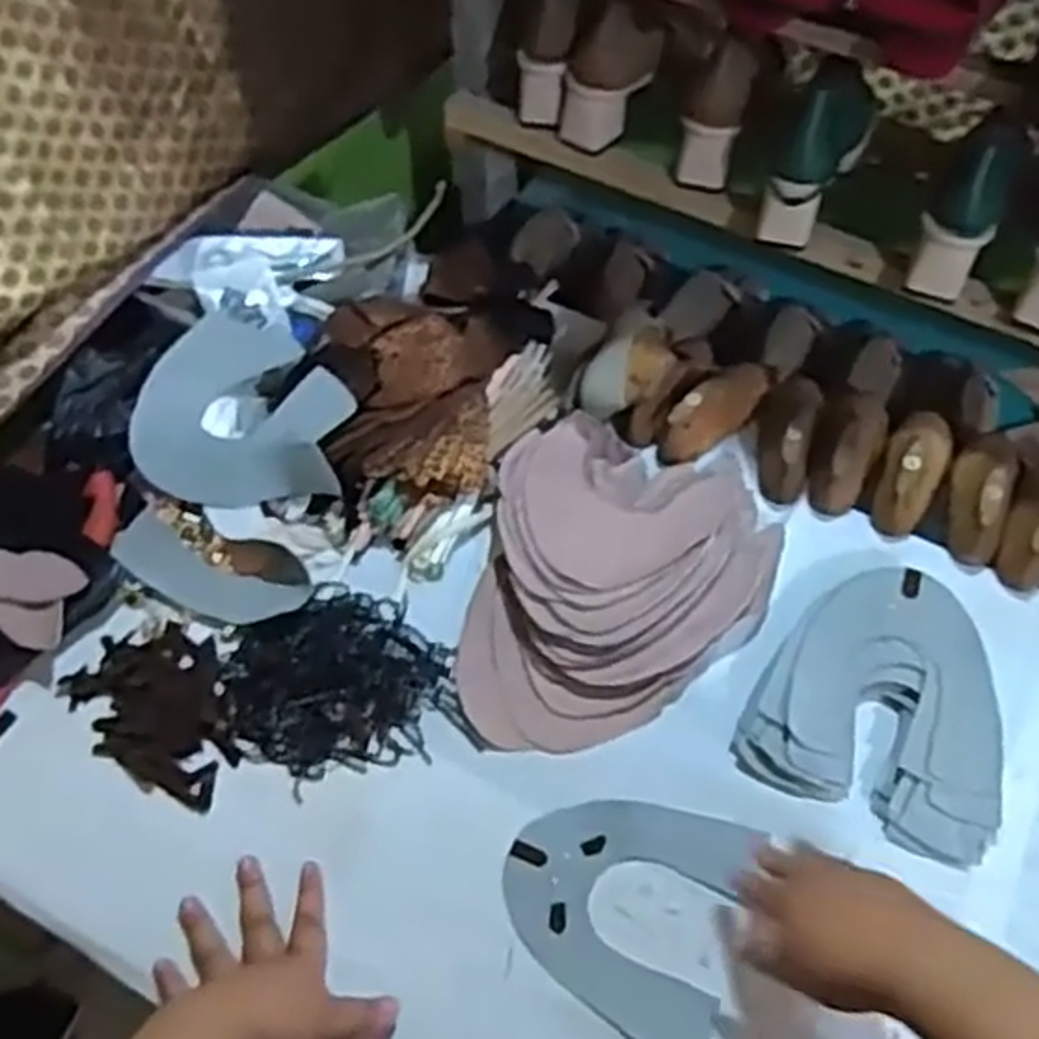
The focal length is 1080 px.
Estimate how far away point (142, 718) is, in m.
0.793
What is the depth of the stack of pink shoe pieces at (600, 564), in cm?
85.2
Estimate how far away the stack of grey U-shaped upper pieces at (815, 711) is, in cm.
79.8
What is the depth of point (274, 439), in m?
0.898
